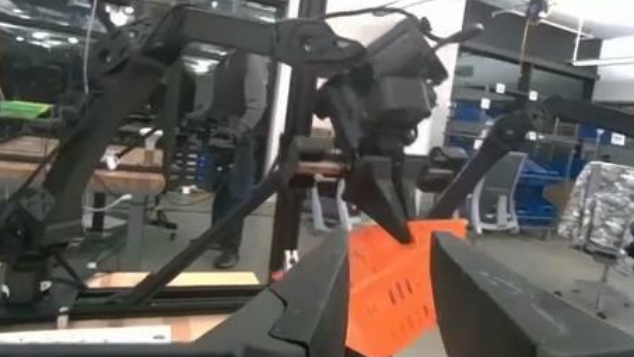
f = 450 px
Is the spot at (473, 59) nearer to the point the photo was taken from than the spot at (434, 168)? No.
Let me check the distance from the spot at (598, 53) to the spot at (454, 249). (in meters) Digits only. 6.15
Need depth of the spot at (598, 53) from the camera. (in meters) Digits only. 5.06
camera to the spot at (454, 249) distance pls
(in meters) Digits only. 0.09
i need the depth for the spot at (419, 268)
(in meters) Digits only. 0.38
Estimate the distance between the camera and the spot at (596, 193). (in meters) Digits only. 3.13
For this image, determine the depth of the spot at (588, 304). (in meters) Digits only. 3.26
